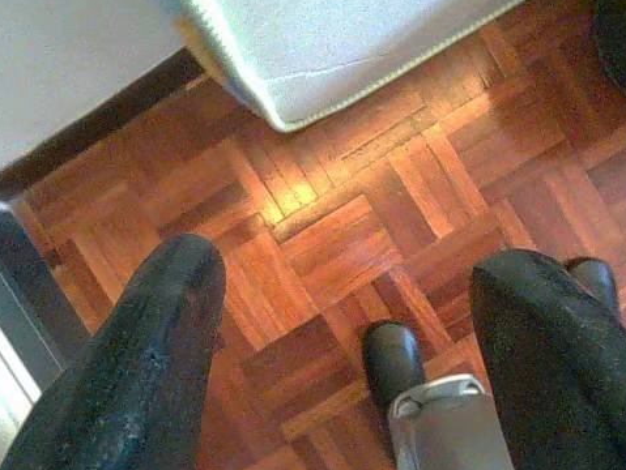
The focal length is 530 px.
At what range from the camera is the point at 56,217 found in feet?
2.26

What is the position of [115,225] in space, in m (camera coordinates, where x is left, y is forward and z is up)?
(0.259, 0.689, 0.013)

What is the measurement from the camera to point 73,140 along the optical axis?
24.19 inches

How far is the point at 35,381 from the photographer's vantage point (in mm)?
585

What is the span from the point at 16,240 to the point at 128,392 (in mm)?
708

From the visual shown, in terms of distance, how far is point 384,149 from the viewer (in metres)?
0.67

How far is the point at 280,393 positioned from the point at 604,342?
654 mm

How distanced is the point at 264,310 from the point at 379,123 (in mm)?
282

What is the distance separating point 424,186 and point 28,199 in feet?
1.69

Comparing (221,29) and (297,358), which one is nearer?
(221,29)

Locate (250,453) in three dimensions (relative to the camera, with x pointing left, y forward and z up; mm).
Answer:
(84, 690, -288)

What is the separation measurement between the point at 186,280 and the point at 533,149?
26.25 inches

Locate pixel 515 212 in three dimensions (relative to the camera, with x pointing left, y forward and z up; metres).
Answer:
(-0.257, 0.676, 0.029)

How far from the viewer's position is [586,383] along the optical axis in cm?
6.6

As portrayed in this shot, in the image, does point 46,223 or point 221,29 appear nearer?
point 221,29

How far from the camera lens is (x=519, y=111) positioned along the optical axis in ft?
2.23

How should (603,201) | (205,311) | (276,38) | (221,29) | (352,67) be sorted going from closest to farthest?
(205,311) → (221,29) → (276,38) → (352,67) → (603,201)

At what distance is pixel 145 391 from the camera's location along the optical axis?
0.06 metres

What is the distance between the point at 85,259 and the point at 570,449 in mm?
708

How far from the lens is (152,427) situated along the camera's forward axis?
6.1cm

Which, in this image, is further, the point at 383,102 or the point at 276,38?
the point at 383,102

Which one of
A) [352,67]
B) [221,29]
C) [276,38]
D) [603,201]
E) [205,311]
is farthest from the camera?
[603,201]

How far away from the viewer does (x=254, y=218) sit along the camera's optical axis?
68.1 cm
